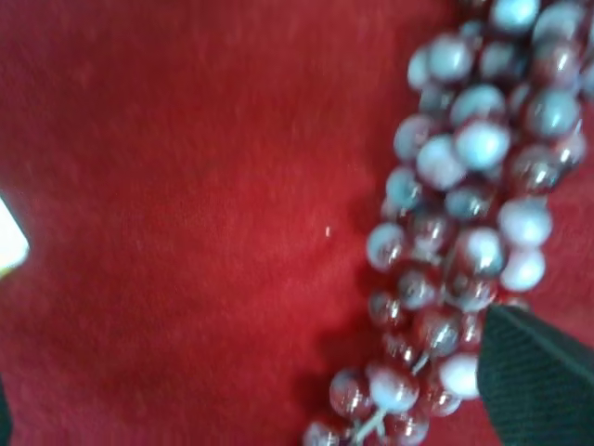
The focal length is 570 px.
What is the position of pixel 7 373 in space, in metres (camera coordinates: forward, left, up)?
(0.290, 0.149, -0.070)

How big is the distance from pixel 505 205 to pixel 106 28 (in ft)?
0.64

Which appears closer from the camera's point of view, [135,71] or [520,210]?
[520,210]

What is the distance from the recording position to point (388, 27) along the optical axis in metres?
0.24

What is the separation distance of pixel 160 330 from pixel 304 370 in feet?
0.24

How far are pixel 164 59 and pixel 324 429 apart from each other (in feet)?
0.58

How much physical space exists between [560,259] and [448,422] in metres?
0.09

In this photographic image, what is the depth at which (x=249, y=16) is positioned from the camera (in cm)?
25.6

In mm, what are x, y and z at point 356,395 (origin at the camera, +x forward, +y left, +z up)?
(227, -21, -64)

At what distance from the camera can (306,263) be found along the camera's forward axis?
0.845ft

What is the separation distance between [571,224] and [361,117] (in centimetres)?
9.8

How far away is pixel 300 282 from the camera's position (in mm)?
259

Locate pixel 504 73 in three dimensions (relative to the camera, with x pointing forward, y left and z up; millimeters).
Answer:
(201, -70, 56)

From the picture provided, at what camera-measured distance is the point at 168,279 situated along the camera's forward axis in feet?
0.89

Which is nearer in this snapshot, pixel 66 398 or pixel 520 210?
pixel 520 210

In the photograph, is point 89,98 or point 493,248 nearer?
point 493,248

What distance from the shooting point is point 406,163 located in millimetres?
216

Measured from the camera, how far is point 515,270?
205 mm

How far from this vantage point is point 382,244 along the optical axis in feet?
0.73

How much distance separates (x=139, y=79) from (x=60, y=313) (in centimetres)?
12.0

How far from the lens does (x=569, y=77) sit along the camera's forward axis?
0.18 meters
